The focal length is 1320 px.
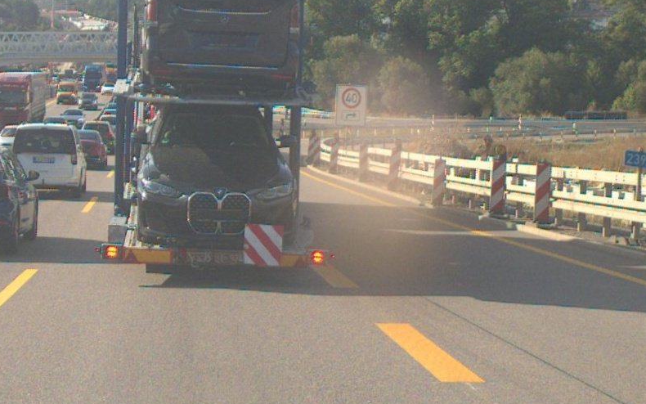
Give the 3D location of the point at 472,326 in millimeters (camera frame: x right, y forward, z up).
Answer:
(1303, 11763, -1039)

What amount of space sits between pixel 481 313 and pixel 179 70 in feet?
14.9

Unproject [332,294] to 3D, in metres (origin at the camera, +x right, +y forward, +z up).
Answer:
(0.10, 14.12, -0.93)

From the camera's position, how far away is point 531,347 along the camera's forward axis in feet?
34.9

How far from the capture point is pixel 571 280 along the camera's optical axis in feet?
52.4

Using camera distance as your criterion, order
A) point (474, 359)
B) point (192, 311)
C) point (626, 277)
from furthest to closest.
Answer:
point (626, 277)
point (192, 311)
point (474, 359)

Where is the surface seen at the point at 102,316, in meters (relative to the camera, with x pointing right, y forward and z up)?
(-2.01, 11.98, -0.99)

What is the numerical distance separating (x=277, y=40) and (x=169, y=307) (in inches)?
147

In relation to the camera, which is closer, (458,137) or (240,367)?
(240,367)

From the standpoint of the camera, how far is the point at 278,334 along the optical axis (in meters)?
11.1

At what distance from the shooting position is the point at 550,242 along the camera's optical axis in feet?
72.6

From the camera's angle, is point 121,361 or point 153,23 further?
point 153,23

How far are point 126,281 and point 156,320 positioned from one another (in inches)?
135

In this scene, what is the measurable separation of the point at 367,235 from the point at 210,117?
704 centimetres

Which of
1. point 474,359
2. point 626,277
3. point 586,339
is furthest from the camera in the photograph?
point 626,277

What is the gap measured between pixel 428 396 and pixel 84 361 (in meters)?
2.60

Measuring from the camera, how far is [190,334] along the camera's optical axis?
35.7 feet

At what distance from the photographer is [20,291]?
13.8 meters

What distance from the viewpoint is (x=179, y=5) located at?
14.8 m

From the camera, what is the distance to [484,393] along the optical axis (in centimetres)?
871

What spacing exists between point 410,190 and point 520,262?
66.9 ft

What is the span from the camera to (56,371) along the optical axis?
906 centimetres

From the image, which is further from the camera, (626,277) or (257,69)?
(626,277)
